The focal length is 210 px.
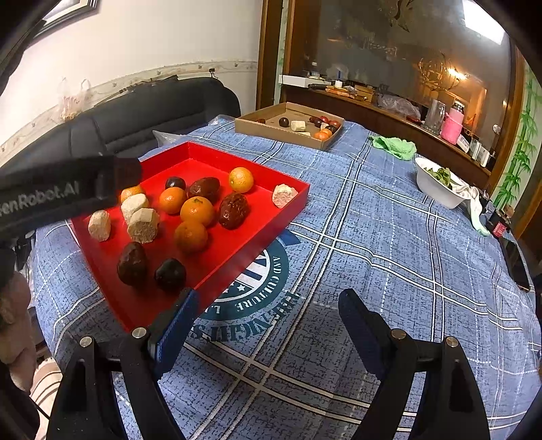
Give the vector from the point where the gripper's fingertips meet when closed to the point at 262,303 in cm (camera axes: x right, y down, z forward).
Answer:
(-0.5, 2.2, 3.7)

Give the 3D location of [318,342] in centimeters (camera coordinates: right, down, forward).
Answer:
(3.9, 8.5, 14.2)

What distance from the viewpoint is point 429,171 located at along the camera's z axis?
1.129 ft

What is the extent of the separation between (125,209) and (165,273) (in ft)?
0.34

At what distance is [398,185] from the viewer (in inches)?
12.67

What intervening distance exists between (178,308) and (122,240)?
0.17 metres

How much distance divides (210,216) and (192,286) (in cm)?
7.7

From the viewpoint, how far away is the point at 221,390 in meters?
0.11

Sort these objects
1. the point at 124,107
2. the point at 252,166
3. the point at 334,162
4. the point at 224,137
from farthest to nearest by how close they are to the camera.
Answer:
the point at 124,107 > the point at 224,137 > the point at 334,162 > the point at 252,166

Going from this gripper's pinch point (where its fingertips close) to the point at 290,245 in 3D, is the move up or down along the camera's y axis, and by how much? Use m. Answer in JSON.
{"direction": "up", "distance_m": 0.024}

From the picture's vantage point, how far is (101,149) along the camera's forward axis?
2.400 feet

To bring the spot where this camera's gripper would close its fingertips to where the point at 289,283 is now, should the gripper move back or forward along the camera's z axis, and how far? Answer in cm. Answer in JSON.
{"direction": "forward", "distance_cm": 5.3}

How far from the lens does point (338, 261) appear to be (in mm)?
204

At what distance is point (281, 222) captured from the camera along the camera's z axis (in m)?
0.22

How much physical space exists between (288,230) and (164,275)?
5.45 inches

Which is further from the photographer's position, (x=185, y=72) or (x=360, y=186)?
(x=185, y=72)

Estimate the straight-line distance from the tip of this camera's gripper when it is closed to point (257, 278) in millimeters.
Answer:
56

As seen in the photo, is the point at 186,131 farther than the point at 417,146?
Yes

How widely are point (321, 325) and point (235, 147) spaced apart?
36.1 cm

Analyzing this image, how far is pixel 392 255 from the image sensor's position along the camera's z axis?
0.21 meters

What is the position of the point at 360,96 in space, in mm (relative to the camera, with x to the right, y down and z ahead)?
(454, -672, 785)

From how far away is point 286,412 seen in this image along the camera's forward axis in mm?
102

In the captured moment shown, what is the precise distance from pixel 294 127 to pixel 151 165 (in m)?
0.35

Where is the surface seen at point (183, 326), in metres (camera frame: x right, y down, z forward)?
(-0.039, 0.042, 0.082)

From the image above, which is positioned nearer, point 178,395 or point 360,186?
point 178,395

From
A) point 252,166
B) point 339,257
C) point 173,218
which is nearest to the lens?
point 339,257

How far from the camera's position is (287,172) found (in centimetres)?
32.0
